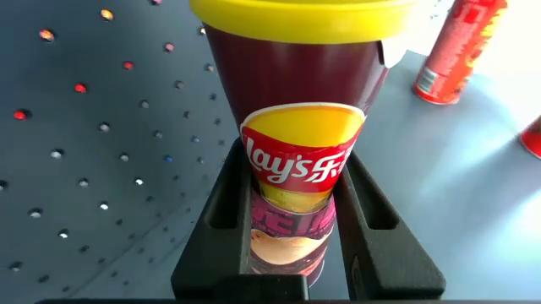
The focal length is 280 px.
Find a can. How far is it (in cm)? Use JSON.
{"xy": [474, 16], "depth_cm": 32.1}
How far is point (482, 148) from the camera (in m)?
0.356
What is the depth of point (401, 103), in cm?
41.9
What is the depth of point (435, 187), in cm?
31.4
